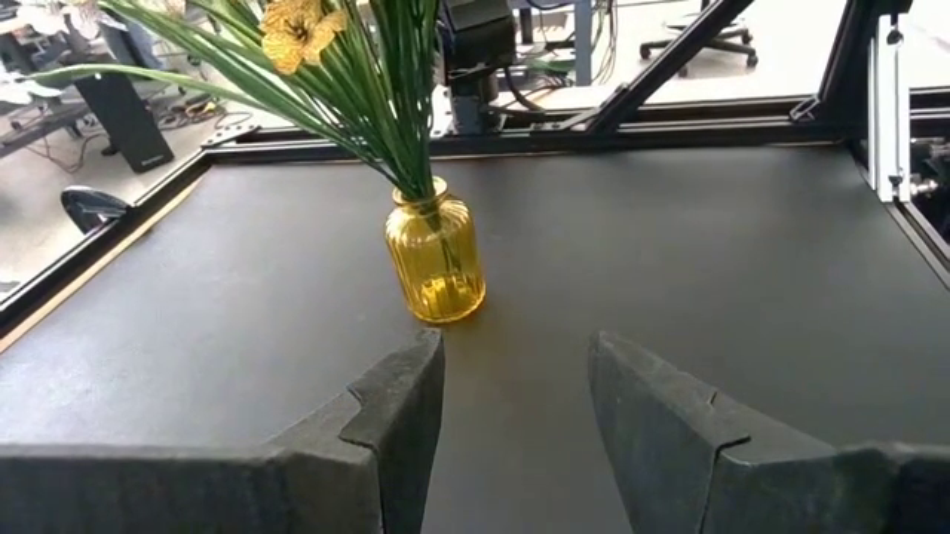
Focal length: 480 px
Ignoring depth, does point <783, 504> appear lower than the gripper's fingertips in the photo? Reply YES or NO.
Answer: YES
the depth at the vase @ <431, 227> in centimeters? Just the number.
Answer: 30
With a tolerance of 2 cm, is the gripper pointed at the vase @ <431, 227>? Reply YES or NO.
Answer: NO
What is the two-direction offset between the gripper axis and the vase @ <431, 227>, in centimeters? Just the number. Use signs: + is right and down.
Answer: (-4, 2)
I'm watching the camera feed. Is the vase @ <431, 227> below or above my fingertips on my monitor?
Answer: above
